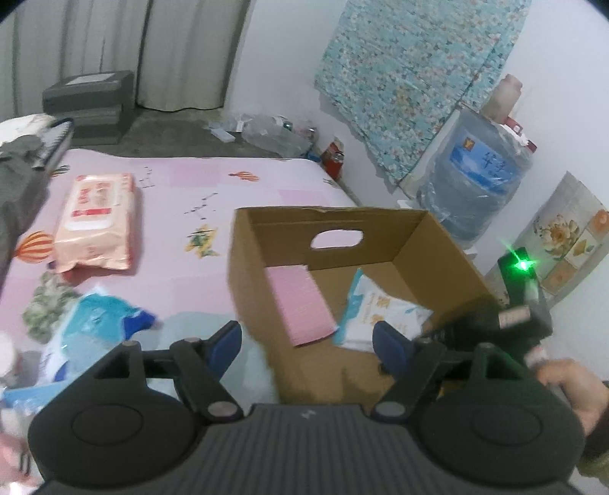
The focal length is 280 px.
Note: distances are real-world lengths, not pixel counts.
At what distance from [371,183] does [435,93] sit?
59.4 centimetres

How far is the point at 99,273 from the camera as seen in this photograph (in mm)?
296

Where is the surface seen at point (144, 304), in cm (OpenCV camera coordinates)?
(-19.2, 5.4, 29.5)

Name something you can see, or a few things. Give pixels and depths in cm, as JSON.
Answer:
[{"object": "pink patterned bed sheet", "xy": [171, 190], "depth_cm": 44.8}, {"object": "open brown cardboard box", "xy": [453, 247], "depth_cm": 36.4}]

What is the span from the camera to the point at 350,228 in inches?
14.49

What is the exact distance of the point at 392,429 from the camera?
0.052 metres

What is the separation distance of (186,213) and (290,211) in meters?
0.208

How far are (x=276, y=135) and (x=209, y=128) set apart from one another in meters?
0.497

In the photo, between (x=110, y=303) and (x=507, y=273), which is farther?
(x=110, y=303)

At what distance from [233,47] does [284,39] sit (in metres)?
0.425

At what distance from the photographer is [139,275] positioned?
1.042ft

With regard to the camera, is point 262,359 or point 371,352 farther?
point 371,352

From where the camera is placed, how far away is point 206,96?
1859 millimetres

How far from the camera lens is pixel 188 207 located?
0.433 m

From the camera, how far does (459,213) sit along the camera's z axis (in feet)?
2.403

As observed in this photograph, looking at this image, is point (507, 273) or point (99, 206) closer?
point (507, 273)

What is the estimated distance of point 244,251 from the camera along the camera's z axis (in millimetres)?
254

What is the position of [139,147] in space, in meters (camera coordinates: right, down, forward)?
(-0.980, -0.654, 1.366)
